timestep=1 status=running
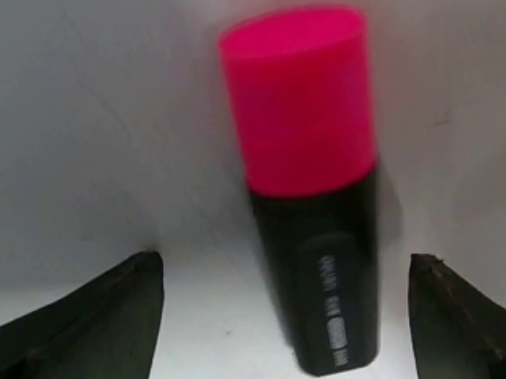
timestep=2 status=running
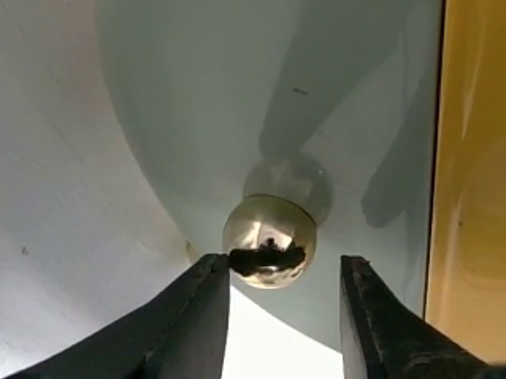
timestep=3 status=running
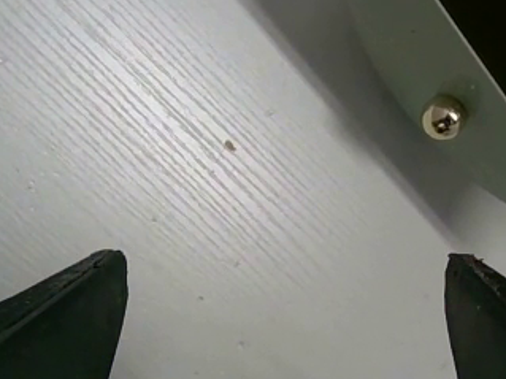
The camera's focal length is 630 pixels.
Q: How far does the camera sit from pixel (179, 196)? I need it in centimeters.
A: about 31.7 cm
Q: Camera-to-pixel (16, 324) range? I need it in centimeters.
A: about 10.0 cm
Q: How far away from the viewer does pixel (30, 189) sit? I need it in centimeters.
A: about 29.0 cm
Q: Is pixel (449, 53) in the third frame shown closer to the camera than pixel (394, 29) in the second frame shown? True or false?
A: false
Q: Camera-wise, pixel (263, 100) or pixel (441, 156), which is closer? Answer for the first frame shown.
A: pixel (263, 100)
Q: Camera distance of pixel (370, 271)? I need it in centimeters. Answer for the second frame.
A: about 12.4 cm
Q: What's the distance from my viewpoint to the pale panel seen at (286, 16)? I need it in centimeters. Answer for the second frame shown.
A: about 10.7 cm
